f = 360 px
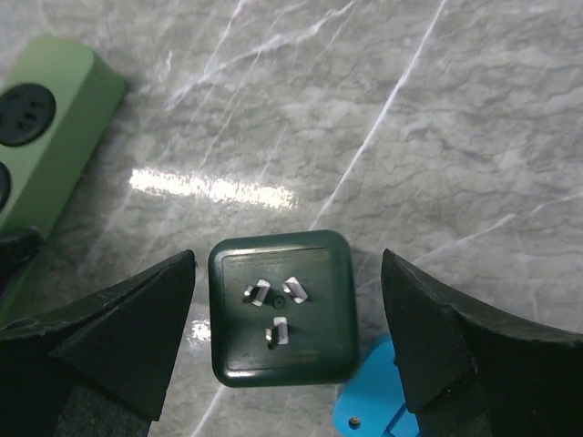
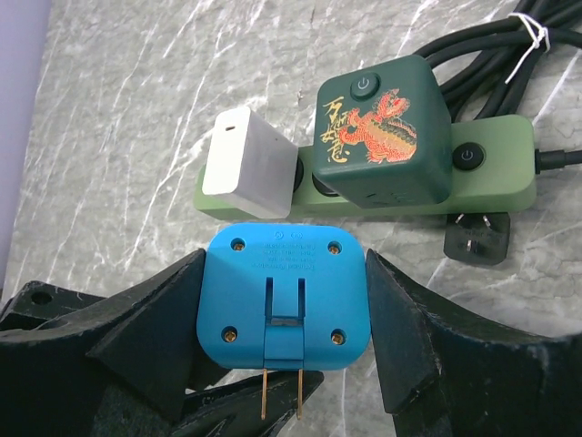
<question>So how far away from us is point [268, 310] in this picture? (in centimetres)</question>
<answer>13.4 centimetres.</answer>
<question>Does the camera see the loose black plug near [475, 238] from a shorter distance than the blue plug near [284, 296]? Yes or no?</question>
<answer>No.</answer>
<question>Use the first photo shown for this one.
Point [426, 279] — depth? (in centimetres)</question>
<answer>11.0 centimetres.</answer>
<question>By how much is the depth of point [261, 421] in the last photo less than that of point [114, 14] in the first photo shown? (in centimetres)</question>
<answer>8.2 centimetres.</answer>
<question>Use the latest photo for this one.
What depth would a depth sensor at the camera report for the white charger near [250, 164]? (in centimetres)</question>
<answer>21.0 centimetres.</answer>
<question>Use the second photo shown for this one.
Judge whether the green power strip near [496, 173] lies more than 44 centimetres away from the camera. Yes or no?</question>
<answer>No.</answer>
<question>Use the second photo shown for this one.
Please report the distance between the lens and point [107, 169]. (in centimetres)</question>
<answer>44.3 centimetres.</answer>
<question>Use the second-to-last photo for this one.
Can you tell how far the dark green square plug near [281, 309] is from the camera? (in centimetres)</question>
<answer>13.4 centimetres.</answer>
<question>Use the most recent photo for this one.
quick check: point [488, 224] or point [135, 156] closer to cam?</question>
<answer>Point [488, 224].</answer>
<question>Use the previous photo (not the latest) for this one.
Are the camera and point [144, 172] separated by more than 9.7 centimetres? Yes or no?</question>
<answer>Yes.</answer>
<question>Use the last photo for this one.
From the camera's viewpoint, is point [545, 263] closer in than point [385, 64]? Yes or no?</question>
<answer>No.</answer>
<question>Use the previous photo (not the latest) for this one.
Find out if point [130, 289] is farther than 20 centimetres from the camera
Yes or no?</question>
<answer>No.</answer>
